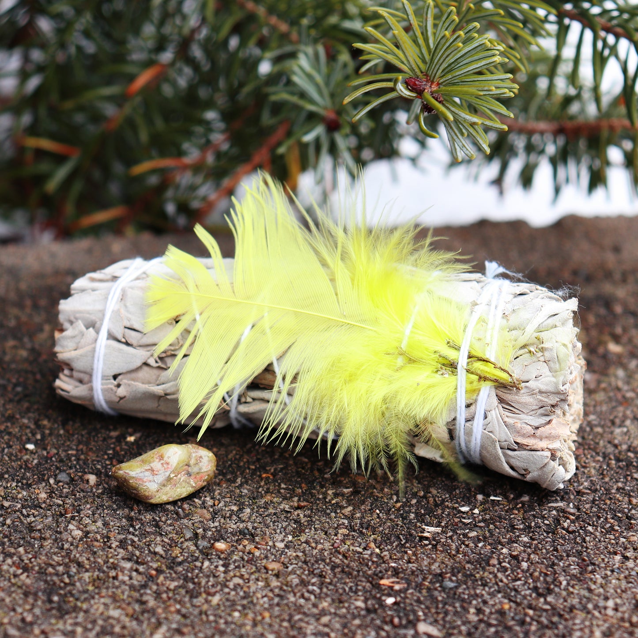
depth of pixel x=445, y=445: 17 cm
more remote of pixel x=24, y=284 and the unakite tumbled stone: pixel x=24, y=284
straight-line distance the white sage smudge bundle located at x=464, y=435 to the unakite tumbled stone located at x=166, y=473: 6 cm
